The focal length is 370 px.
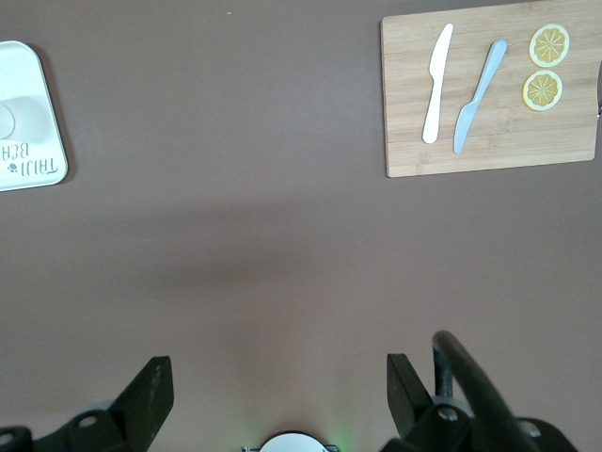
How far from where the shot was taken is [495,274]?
0.635 m

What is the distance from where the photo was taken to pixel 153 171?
1.978 ft

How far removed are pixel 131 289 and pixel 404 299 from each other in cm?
48.8

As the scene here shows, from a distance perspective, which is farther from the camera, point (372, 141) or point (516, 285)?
point (516, 285)

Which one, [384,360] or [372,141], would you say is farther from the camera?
[384,360]

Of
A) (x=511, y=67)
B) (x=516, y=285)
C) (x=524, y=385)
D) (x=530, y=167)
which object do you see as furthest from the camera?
(x=524, y=385)

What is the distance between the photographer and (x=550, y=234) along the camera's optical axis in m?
0.618

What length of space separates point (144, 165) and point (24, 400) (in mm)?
524

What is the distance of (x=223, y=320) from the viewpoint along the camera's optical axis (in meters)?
0.658

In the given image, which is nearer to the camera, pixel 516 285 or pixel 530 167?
pixel 530 167

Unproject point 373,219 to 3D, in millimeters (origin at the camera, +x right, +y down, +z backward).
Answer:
(119, -13, -617)

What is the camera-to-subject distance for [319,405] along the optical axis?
693 mm

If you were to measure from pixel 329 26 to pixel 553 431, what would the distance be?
0.585 m

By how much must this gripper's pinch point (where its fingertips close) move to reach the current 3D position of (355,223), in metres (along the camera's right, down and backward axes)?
(0.098, -0.066, -0.455)

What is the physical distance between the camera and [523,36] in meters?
0.548

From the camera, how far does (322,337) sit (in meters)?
0.663

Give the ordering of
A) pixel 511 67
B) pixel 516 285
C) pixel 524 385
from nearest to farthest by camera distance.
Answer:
pixel 511 67, pixel 516 285, pixel 524 385

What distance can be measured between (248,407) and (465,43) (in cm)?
73.1

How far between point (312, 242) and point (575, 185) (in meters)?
0.447

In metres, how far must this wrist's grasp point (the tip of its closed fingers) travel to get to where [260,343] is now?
0.529

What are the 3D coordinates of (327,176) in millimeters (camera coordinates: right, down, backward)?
(40, -84, -602)

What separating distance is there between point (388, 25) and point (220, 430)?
0.776m

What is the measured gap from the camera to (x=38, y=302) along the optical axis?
65.4 cm

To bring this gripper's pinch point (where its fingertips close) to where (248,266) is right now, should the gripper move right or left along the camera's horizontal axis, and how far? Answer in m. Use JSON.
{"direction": "left", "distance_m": 0.084}

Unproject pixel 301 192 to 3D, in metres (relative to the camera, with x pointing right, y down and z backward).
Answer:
(-0.003, -0.058, -0.608)

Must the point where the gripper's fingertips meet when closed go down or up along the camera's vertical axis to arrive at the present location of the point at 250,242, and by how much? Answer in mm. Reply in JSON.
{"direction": "up", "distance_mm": 34}

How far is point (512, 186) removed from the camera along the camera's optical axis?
602mm
